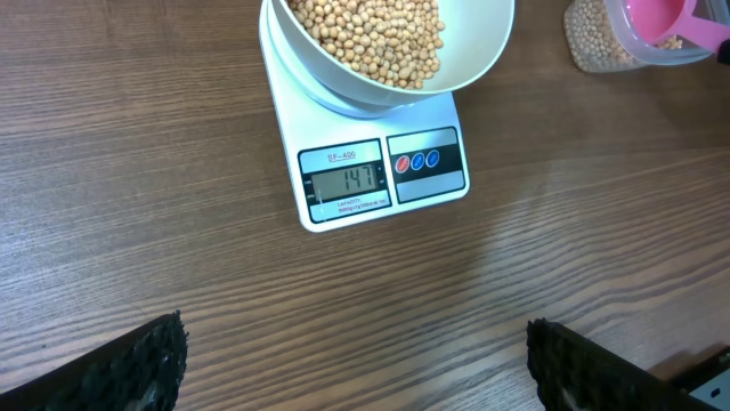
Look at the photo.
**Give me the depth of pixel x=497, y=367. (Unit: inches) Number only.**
13.0

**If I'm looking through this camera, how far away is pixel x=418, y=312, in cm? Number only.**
31.0

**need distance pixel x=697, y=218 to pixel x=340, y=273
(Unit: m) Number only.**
0.451

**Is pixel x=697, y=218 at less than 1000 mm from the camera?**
Yes

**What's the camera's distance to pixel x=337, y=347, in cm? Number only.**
28.5

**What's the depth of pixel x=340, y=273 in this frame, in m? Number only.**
0.292

